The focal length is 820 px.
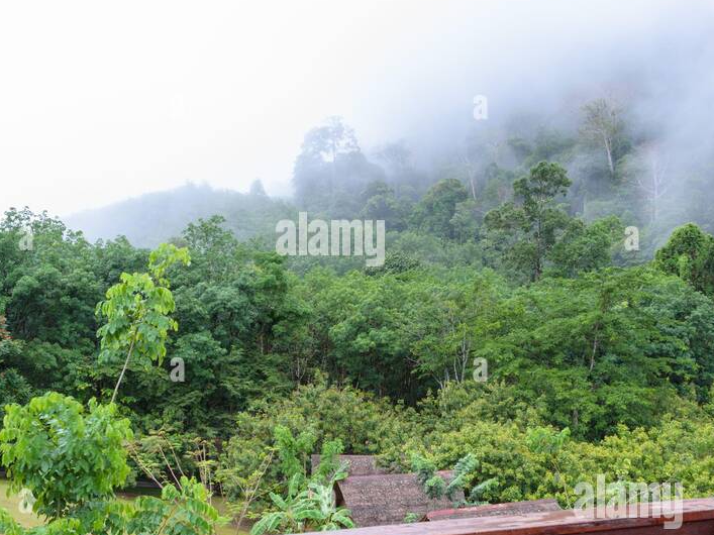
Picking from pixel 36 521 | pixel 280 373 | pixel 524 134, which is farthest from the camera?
pixel 524 134

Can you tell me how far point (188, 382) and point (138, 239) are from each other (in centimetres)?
3416

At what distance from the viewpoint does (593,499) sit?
35.1 ft

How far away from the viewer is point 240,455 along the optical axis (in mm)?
13684

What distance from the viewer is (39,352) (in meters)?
16.4

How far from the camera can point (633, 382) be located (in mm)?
15312

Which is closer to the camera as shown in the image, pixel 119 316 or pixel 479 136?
pixel 119 316

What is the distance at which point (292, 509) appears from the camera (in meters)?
10.2

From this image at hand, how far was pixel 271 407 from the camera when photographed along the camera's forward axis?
15381mm

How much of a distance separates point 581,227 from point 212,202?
121ft

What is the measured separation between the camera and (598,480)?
11.1 metres

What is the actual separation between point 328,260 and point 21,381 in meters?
15.6

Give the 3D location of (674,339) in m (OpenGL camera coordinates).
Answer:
(6.59, -1.51, -17.31)

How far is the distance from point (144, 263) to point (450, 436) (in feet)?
31.0

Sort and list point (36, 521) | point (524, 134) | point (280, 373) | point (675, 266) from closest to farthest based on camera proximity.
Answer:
point (36, 521), point (280, 373), point (675, 266), point (524, 134)

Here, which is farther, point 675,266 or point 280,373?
point 675,266

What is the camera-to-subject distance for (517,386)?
1513cm

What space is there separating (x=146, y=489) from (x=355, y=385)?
5.05 m

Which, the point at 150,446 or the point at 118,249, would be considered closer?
the point at 150,446

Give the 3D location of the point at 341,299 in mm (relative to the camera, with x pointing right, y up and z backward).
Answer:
(-362, -738, -18939)

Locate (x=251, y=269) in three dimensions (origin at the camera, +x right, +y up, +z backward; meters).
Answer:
(-2.33, -0.04, -18.06)

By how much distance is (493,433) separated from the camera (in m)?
12.5

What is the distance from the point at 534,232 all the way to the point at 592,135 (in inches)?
1134
